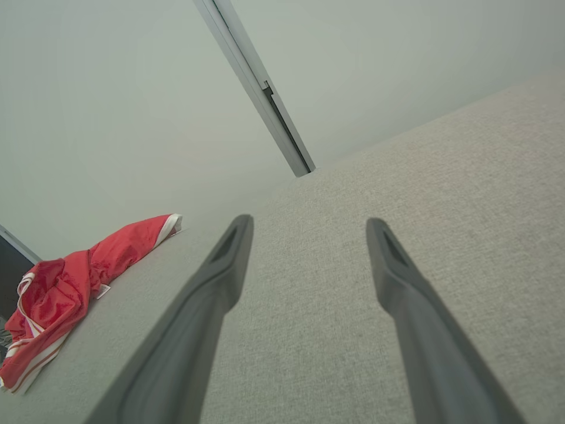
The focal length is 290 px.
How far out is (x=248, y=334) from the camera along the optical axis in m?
0.26

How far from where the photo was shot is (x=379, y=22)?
1.930ft

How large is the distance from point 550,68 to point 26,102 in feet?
4.23

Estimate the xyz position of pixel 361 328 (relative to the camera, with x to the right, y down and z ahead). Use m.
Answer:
(0.058, 0.085, 0.208)

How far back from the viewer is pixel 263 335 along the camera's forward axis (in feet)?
0.82

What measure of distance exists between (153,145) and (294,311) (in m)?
0.72

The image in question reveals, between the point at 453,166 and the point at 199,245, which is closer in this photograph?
the point at 453,166

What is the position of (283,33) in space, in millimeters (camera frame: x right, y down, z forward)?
(3, -392, 629)

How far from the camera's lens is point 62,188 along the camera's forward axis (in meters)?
0.94

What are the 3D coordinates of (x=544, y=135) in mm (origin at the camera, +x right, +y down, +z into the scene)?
(264, -77, 260)

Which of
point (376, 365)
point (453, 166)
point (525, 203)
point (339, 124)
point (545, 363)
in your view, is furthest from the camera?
point (339, 124)

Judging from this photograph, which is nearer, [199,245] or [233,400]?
[233,400]

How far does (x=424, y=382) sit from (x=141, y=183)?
37.56 inches

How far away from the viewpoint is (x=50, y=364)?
420 millimetres

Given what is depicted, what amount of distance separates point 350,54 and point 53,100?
0.76m

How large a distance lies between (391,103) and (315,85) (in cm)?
19.0

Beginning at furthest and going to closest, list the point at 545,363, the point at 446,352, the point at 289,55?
the point at 289,55 > the point at 545,363 > the point at 446,352

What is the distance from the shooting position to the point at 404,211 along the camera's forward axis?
0.27 meters

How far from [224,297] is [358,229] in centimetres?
22.7

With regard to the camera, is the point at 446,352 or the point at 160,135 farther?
the point at 160,135

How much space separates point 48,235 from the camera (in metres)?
1.06

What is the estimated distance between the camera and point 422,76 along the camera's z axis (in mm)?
632

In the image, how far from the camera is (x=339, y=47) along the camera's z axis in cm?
62.7
